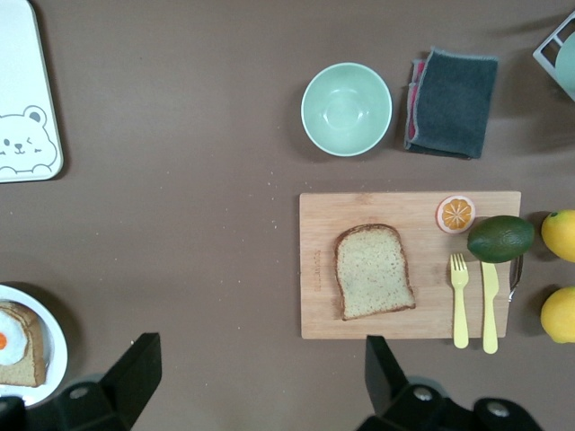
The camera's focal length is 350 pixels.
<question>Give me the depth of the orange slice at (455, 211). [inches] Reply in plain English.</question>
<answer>From the viewpoint of this photo, the orange slice at (455, 211) is 20.2 inches away.</answer>
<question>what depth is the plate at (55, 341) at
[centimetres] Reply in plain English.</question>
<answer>In camera coordinates, the plate at (55, 341) has a depth of 56.9 centimetres.</answer>
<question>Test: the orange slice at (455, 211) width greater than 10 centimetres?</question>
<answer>No</answer>
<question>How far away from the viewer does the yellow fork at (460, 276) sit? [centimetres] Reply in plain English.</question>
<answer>The depth of the yellow fork at (460, 276) is 52.6 centimetres.</answer>
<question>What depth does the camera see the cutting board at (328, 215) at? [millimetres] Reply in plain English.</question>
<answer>The cutting board at (328, 215) sits 526 millimetres from the camera.</answer>
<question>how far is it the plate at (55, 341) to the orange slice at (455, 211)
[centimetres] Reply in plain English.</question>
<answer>The plate at (55, 341) and the orange slice at (455, 211) sit about 67.2 centimetres from each other.</answer>
